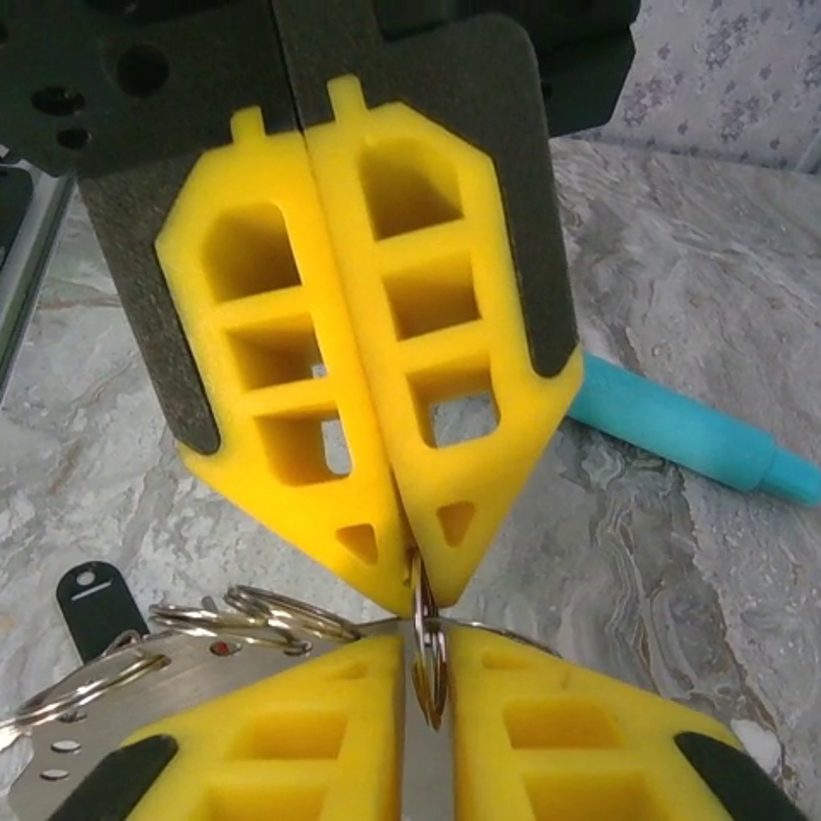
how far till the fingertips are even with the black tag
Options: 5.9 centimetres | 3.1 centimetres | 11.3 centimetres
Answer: 11.3 centimetres
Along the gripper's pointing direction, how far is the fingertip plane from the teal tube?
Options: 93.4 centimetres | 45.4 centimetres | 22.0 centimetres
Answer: 22.0 centimetres
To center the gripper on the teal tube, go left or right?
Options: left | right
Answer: right
